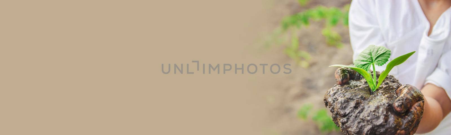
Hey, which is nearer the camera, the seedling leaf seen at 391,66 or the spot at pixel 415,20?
seedling leaf seen at 391,66

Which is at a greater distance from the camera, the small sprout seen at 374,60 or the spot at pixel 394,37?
spot at pixel 394,37

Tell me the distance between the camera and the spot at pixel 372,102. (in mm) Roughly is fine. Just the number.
646

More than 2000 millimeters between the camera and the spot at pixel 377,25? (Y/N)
N.

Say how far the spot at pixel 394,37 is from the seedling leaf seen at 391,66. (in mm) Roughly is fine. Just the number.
167

